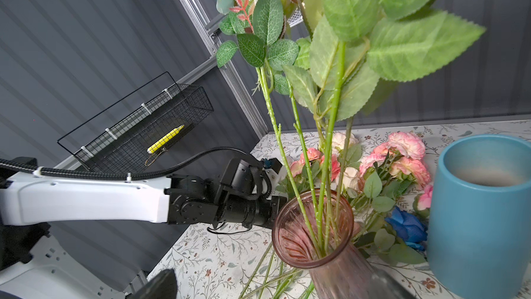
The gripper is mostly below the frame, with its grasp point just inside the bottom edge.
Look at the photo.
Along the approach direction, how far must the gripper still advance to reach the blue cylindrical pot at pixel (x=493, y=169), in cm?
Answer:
13.0 centimeters.
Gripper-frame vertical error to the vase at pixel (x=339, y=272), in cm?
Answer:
The up/down offset of the vase at pixel (x=339, y=272) from the tool axis, in the tool frame, is 12.5 centimeters down.
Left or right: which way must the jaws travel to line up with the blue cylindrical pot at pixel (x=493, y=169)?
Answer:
Right, as far as I can tell.
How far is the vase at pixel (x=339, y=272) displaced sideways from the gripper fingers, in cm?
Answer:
Estimate: 7.8 centimeters to the right.
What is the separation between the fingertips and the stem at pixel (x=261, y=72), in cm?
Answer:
20.8 centimeters.
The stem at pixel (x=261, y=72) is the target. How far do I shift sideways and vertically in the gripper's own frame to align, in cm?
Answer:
The alignment correction needed for the stem at pixel (x=261, y=72) in the tool frame is 1.8 centimeters to the left and 7.8 centimeters up.
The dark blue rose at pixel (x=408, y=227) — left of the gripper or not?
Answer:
No
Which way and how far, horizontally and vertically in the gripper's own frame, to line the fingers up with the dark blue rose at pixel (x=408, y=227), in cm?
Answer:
Go 21.9 centimeters to the right and 14.0 centimeters down.
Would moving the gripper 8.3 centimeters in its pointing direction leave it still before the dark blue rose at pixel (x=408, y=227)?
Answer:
Yes
